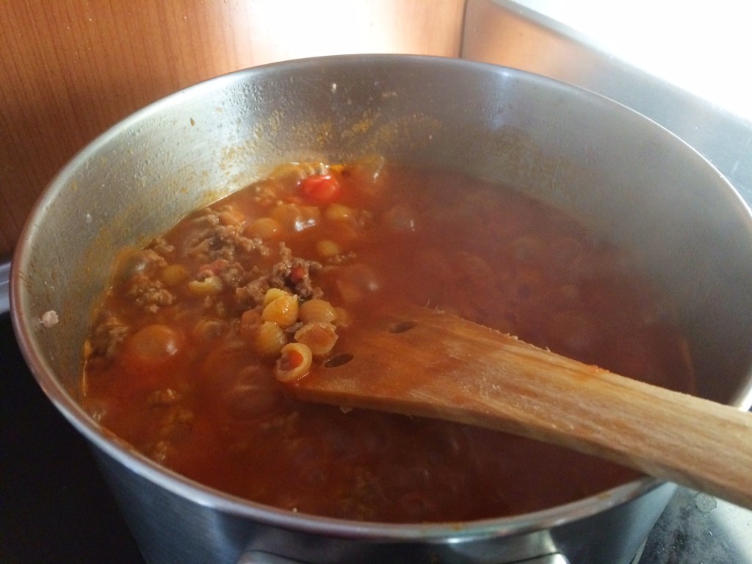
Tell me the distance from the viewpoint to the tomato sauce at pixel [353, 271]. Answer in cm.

37.9 cm

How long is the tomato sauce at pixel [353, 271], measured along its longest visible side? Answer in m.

0.210 m

